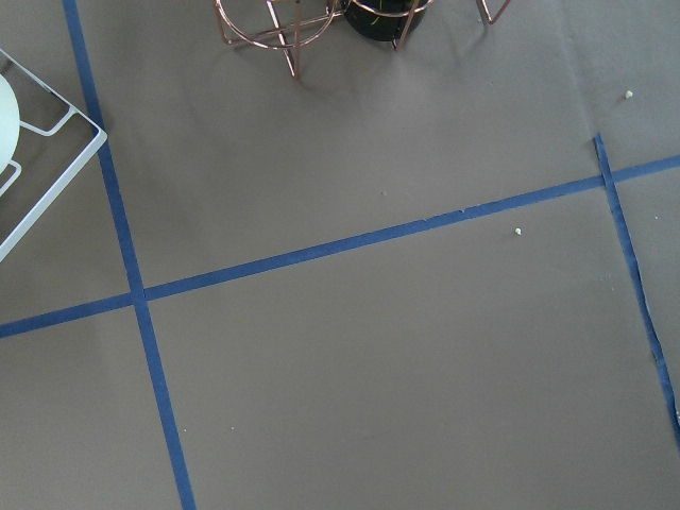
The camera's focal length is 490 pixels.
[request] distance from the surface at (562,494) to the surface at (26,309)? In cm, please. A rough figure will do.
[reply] 45 centimeters
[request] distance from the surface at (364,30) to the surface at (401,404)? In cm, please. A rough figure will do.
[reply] 31 centimeters
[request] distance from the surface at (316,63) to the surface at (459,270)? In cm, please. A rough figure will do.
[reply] 21 centimeters
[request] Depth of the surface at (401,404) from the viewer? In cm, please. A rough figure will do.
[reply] 40 centimeters
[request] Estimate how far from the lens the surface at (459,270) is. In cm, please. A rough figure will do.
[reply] 41 centimeters
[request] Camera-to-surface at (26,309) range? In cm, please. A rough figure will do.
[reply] 38 centimeters
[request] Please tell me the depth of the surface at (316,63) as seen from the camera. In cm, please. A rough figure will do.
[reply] 41 centimeters
